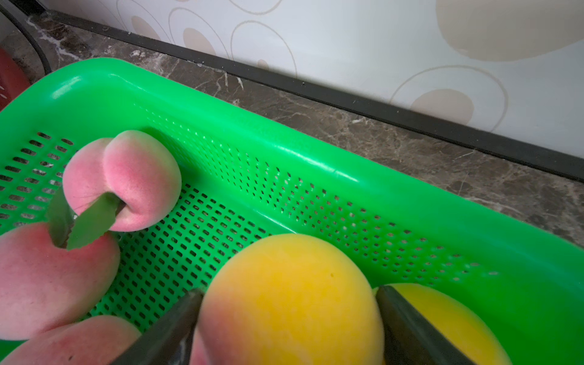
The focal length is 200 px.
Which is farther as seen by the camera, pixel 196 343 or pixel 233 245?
pixel 233 245

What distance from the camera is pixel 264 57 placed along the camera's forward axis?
271mm

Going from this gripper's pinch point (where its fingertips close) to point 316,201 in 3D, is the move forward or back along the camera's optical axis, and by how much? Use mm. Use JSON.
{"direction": "forward", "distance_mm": 27}

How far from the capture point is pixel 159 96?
0.133 m

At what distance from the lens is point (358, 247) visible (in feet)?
0.442

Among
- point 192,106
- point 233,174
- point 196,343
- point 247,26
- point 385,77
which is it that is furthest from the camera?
point 247,26

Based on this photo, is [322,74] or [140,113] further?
[322,74]

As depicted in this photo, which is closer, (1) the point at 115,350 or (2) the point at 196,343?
(2) the point at 196,343

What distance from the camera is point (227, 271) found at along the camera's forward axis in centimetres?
8.4

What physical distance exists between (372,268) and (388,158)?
10.0 centimetres

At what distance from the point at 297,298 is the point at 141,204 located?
14.2cm

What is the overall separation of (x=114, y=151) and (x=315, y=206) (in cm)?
15.0

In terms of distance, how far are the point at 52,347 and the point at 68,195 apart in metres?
0.088

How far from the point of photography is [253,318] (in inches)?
2.73

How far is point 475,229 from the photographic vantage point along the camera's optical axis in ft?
0.267

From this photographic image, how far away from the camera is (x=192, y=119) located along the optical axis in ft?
0.422

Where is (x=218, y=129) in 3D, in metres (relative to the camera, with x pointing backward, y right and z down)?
(-0.121, -0.043, -0.029)

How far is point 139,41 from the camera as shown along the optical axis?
1.098 ft

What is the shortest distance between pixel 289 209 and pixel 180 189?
0.333 ft

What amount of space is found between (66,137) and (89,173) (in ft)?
0.174

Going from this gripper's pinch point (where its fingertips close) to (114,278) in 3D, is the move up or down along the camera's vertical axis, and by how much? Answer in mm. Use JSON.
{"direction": "down", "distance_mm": 34}

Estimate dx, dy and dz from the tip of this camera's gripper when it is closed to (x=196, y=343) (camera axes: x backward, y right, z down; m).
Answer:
(0.021, -0.035, 0.004)

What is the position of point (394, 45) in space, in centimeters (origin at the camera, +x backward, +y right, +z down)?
(-19.1, 9.7, -11.8)

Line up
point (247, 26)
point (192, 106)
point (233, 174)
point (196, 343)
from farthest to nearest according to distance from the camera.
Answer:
point (247, 26) > point (233, 174) > point (192, 106) > point (196, 343)

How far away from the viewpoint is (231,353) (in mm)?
65

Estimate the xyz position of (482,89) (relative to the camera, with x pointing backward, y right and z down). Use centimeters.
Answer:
(-18.6, 17.5, -7.7)

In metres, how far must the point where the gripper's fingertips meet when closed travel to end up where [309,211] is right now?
0.054
